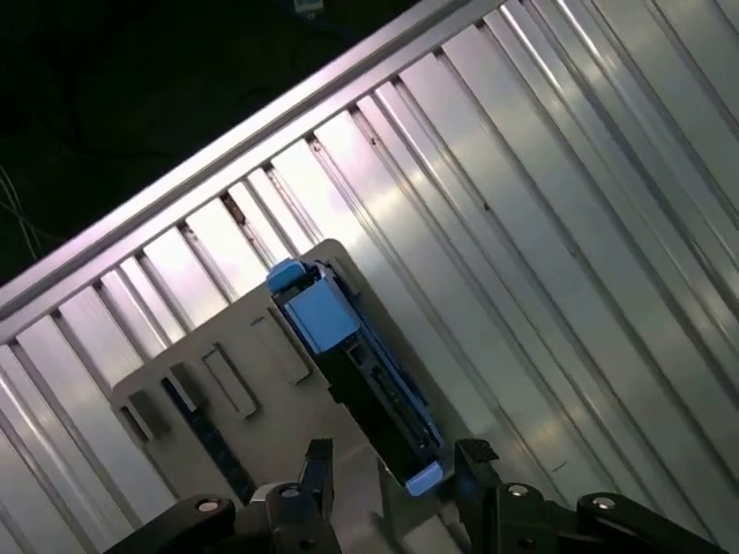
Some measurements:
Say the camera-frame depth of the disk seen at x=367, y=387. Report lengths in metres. 0.197 m
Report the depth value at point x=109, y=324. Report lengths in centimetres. 35.2 cm
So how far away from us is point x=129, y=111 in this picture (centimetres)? 119.3 cm
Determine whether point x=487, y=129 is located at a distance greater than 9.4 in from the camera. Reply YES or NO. YES
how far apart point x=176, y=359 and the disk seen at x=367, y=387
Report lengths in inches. 8.1 in
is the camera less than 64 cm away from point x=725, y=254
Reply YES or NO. YES
